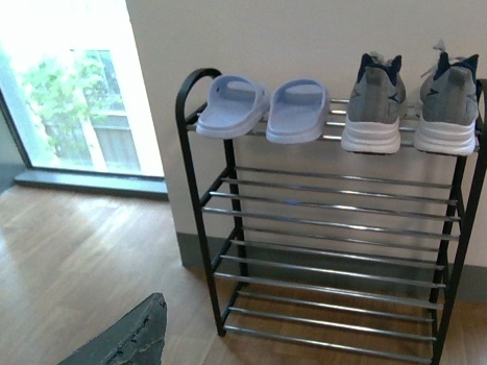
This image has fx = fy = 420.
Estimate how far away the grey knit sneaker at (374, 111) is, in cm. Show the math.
Actual size ≈ 12.6 cm
Opposite edges: (368, 153), (383, 61)
Apparent size = √((383 - 368)² + (153 - 61)²) = 93 px
Distance from the camera = focal length · actual size / apparent size = 420 · 12.6 / 93 = 56.9 cm
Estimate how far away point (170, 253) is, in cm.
127.4
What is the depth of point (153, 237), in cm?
134.0
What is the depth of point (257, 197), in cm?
84.4
